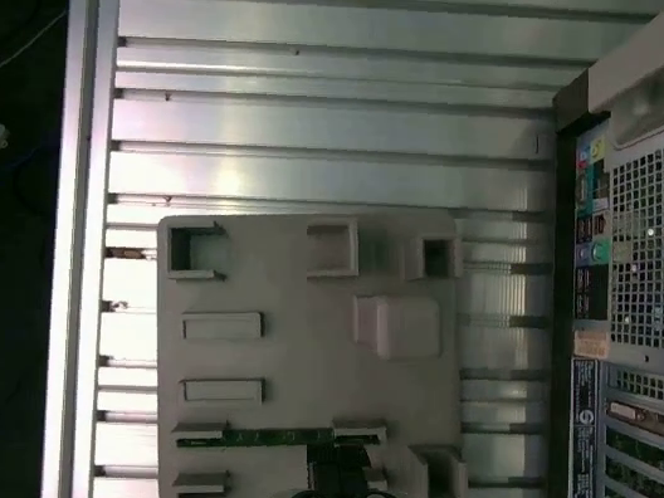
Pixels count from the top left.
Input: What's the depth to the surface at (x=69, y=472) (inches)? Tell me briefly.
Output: The surface at (x=69, y=472) sits about 13.5 inches away.
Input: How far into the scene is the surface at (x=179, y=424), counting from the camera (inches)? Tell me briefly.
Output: It's 13.3 inches away.
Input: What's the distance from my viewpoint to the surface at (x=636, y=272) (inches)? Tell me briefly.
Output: Estimated at 11.7 inches.
